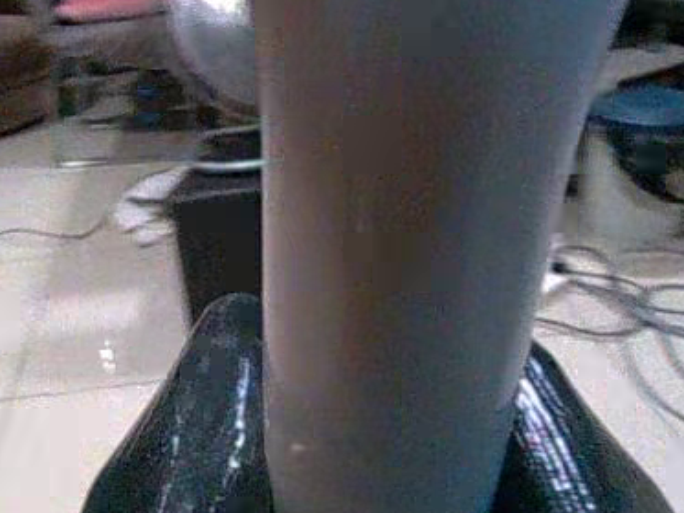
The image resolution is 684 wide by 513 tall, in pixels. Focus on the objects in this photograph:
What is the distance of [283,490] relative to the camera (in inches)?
2.38

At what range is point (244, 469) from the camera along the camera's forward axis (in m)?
0.06

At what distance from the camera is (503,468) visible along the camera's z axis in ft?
0.21

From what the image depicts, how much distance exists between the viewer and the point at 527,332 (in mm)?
55

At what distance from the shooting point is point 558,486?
60 mm

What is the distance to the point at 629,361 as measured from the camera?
1.27m

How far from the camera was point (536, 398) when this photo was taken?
67 mm

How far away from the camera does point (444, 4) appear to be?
4.9cm
